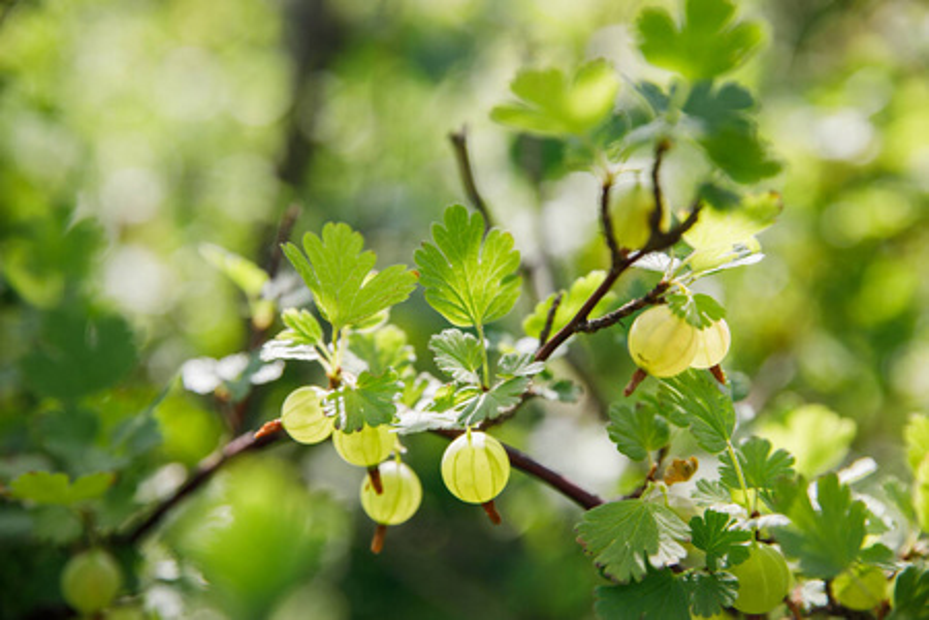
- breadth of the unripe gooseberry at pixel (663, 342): 1.5 cm.
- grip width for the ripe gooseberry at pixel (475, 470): 1.5 cm.
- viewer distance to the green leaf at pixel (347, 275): 20.5 cm.
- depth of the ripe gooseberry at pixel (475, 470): 20.0 cm.
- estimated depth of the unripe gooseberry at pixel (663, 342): 19.6 cm.
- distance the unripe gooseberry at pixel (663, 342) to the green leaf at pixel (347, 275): 7.1 cm.
